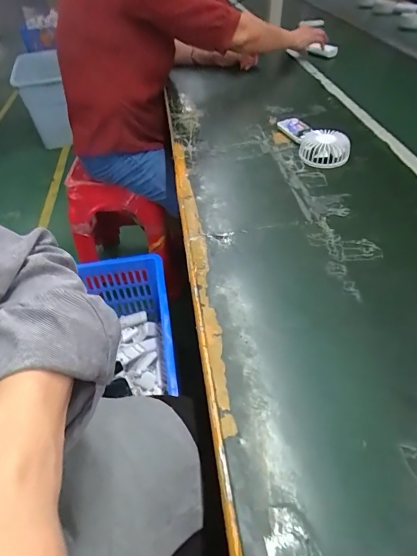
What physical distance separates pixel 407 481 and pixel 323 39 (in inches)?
40.44

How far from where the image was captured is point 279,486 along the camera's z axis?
319 millimetres

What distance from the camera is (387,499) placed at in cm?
30.5

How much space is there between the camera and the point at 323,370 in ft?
1.27

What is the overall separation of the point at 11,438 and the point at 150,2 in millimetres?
948

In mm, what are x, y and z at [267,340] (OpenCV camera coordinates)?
(66, 71, 423)

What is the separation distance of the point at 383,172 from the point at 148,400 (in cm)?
52.0

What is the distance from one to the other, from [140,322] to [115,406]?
625mm

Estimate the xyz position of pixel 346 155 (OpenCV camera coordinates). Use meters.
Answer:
(0.239, -0.213, 0.645)

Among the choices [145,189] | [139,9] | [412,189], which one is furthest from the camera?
[145,189]

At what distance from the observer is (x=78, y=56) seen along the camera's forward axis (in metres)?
0.86

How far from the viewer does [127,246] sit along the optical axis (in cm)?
155.9

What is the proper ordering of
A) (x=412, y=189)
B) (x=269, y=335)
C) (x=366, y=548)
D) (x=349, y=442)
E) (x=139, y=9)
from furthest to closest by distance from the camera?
(x=139, y=9) > (x=412, y=189) > (x=269, y=335) > (x=349, y=442) > (x=366, y=548)

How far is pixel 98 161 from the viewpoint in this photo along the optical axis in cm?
104.6

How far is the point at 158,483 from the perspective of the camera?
0.41m

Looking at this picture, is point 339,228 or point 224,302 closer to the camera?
point 224,302

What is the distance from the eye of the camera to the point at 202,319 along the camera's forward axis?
452 millimetres

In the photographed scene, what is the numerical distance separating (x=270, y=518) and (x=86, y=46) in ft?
3.11

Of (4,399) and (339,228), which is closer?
(4,399)

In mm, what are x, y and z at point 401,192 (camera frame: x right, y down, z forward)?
(302, -133, 582)

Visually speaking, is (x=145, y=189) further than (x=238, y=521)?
Yes

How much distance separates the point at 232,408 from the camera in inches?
14.66

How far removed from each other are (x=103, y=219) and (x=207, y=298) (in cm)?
119.1
